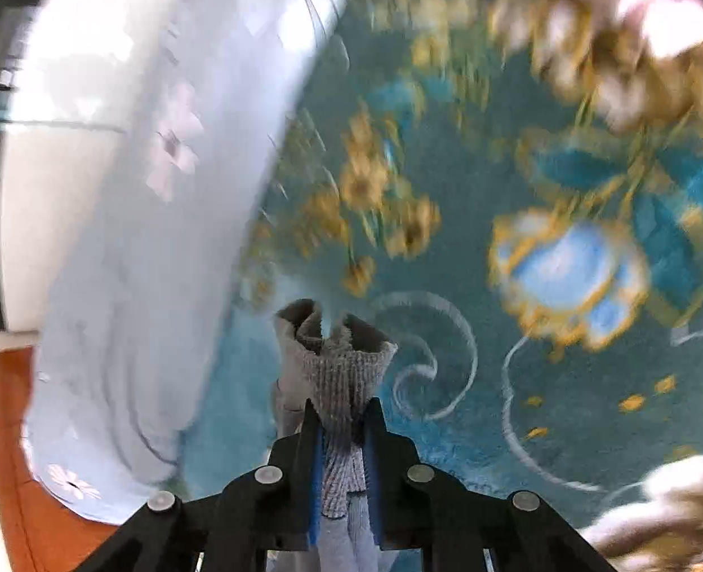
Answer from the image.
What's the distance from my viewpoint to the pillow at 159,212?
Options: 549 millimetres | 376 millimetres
376 millimetres
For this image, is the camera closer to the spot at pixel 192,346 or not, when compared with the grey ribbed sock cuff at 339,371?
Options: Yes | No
No
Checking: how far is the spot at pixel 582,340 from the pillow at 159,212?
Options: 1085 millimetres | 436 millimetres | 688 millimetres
436 millimetres
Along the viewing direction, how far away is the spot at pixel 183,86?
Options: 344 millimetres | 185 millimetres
344 millimetres
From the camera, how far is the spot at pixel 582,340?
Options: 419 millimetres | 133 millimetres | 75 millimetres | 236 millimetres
133 millimetres
